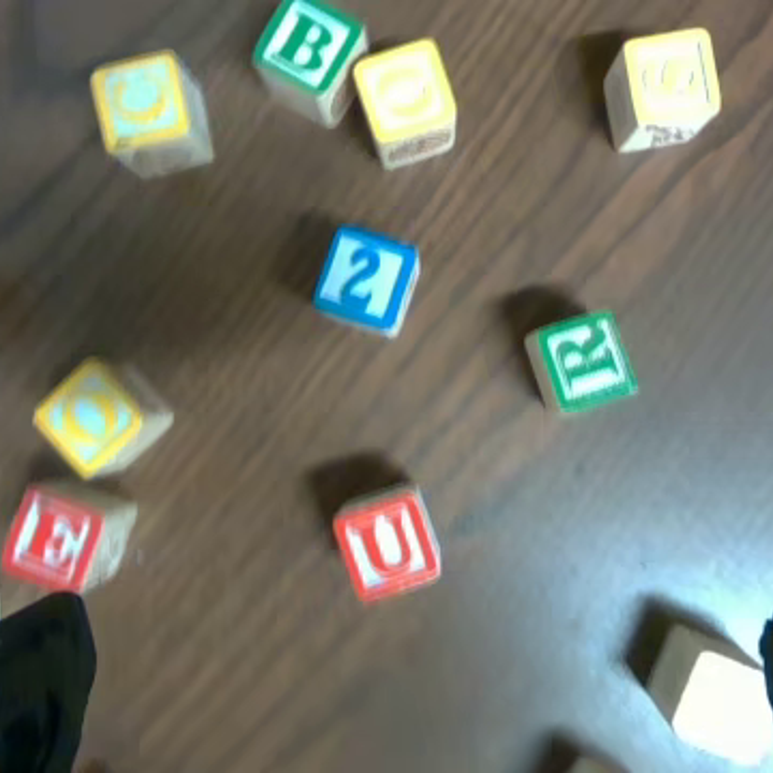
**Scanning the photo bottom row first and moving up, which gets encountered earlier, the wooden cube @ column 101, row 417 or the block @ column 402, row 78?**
the wooden cube

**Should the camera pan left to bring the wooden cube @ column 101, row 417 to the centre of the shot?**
yes

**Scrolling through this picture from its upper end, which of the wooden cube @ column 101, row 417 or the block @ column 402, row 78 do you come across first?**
the block

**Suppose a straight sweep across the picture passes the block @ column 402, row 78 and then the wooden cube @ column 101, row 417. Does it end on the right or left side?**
left

